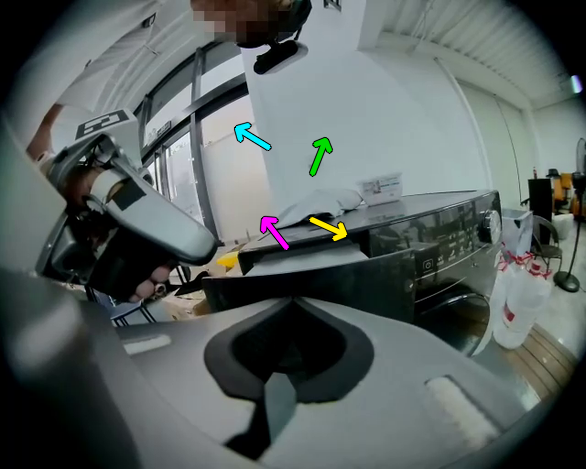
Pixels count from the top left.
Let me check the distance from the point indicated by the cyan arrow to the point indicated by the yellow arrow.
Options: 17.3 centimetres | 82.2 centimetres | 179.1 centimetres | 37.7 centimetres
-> 179.1 centimetres
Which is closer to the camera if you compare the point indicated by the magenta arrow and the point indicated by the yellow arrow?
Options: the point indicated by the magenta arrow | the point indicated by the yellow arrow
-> the point indicated by the yellow arrow
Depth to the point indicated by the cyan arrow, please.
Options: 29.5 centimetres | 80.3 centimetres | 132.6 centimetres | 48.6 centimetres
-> 132.6 centimetres
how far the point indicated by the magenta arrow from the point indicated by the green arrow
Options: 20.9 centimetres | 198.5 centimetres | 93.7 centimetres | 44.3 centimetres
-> 93.7 centimetres
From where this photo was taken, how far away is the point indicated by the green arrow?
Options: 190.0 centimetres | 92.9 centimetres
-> 92.9 centimetres
